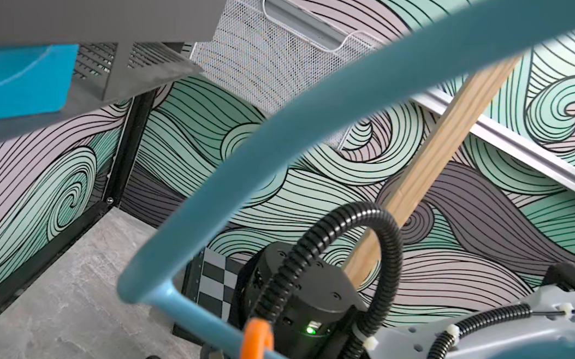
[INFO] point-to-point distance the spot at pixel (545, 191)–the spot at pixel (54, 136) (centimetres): 81.8
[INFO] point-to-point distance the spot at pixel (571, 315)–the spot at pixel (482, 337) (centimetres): 7.4
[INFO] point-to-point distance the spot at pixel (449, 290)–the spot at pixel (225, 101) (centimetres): 58.5
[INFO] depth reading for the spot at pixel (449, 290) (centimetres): 81.9
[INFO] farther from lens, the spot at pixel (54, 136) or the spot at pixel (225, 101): spot at pixel (225, 101)
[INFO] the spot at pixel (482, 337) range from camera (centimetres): 30.7
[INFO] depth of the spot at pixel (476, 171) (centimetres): 74.2
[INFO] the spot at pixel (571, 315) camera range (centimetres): 32.5
